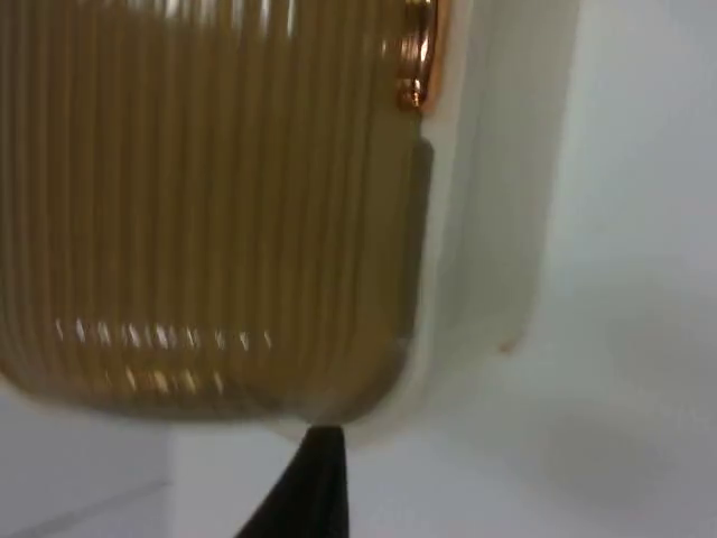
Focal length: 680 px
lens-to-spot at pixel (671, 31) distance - 32.7 cm
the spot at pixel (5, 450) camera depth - 51.6 cm
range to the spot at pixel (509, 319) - 36.7 cm
